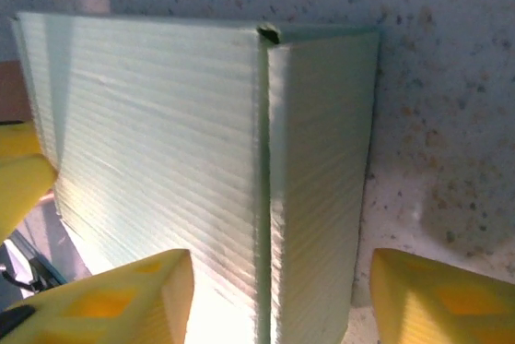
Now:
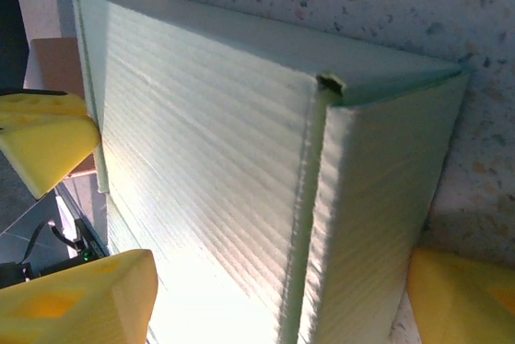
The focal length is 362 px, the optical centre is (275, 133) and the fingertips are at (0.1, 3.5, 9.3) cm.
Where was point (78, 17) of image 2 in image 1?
[20, 39]
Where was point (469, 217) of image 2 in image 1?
[404, 157]
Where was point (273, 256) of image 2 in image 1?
[240, 202]
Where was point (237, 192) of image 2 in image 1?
[201, 156]
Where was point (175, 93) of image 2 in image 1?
[132, 84]
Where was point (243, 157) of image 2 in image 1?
[203, 120]
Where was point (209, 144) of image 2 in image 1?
[170, 121]
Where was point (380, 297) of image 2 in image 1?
[339, 243]
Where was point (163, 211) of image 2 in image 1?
[129, 208]
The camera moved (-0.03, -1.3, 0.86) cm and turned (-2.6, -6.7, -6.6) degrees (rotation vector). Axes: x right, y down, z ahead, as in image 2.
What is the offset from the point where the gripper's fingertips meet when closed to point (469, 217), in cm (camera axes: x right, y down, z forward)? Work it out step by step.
Match in image 1: (404, 157)
Lens distortion: small
Corrected for the turn = (404, 157) rotated by (2.6, 6.7, 6.6) degrees = (451, 159)
Parallax in y = 159 - 217 = -58 px
Pixels from centre = 159 - 133 = 26 px
Depth = (focal length * move down - pixels from centre * move ahead) / parallax = (362 * (-1.3) - 26 * 0.86) / (-58) = (-470.6 - 22.36) / (-58) = -492.96 / (-58) = 8.5 cm
Right of the camera = (x - centre x) * depth / focal length = (469 - 275) * 8.5 / 362 = 4.6 cm
Down from the camera = (y - centre y) * depth / focal length = (217 - 133) * 8.5 / 362 = 2.0 cm
Offset = (right, down, depth) - fingertips = (4.6, 2.0, 8.5) - (0.1, 3.5, 9.3) = (4.5, -1.5, -0.8) cm
Between the fingers? maybe
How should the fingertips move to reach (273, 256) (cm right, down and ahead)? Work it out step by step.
Match in image 1: (240, 202)
Lens distortion: small
Corrected for the turn = (240, 202) rotated by (2.6, 6.7, 6.6) degrees = (276, 183)
Parallax in y = 183 - 256 = -73 px
Pixels from centre = 183 - 133 = 50 px
Depth = (focal length * move down - pixels from centre * move ahead) / parallax = (362 * (-1.3) - 50 * 0.86) / (-73) = (-470.6 - 43) / (-73) = -513.6 / (-73) = 7.0 cm
Right of the camera = (x - centre x) * depth / focal length = (273 - 275) * 7.0 / 362 = 0.0 cm
Down from the camera = (y - centre y) * depth / focal length = (256 - 133) * 7.0 / 362 = 2.4 cm
Offset = (right, down, depth) - fingertips = (0.0, 2.4, 7.0) - (0.1, 3.5, 9.3) = (-0.1, -1.1, -2.3) cm
Between the fingers? no
